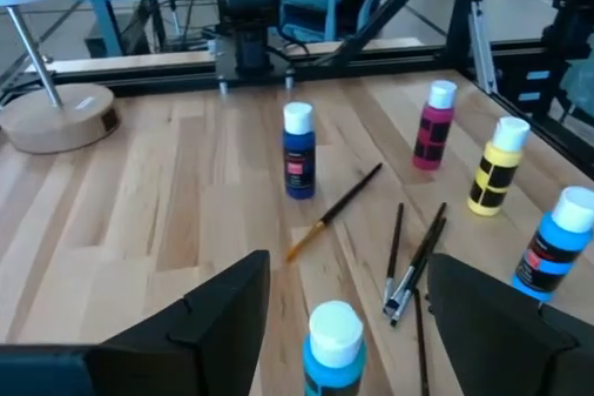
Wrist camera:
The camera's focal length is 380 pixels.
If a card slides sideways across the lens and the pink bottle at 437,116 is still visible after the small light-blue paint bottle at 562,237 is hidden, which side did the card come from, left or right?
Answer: right
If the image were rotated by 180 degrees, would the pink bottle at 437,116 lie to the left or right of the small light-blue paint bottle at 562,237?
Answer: right
